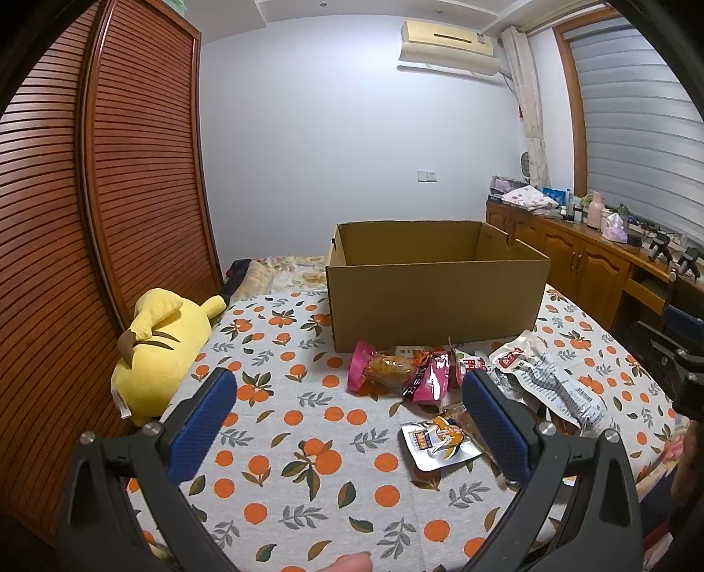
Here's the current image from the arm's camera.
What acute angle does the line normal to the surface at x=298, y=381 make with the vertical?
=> Approx. 0 degrees.
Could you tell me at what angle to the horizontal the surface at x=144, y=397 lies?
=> Approx. 81 degrees.
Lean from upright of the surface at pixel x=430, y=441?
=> Approx. 79 degrees.
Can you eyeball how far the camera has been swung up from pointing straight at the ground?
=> Approx. 66 degrees.
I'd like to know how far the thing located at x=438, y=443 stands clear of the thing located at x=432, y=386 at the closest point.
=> Approx. 0.02 m.
